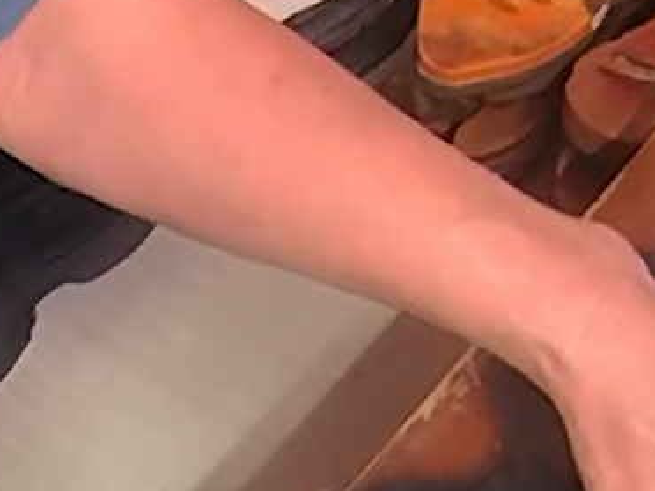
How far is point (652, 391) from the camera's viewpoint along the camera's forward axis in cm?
33.5

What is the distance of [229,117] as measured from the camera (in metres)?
0.358

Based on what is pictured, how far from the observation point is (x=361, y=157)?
359mm

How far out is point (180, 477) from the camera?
629 millimetres

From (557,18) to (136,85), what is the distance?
1.172 feet

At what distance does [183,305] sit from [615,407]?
0.393m

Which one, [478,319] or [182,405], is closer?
[478,319]

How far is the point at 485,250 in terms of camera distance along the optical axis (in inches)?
13.63

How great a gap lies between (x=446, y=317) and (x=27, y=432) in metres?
0.357

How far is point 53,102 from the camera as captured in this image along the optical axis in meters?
0.374

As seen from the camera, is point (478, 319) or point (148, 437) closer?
point (478, 319)

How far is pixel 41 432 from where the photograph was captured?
638 millimetres

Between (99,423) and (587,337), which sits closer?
(587,337)

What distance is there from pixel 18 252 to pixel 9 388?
0.264ft

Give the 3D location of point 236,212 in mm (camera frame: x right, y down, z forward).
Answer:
(-29, -11, 369)

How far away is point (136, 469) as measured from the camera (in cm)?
63.0

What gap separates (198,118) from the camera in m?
0.359

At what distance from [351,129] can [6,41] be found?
115 mm

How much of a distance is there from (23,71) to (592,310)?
0.196m

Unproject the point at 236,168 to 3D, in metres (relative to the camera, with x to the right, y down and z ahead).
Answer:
(-0.028, -0.025, 0.361)

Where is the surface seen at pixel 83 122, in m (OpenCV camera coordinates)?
(-0.078, -0.040, 0.373)
